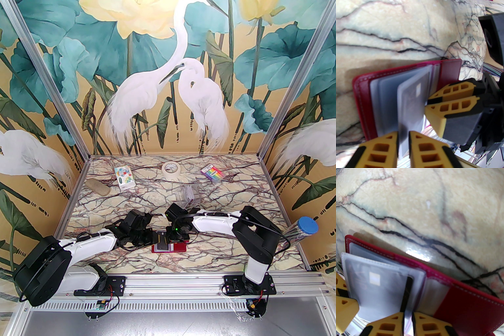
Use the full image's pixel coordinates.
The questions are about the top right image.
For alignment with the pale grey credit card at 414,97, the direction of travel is right.
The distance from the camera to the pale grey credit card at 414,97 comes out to 9.1 cm.
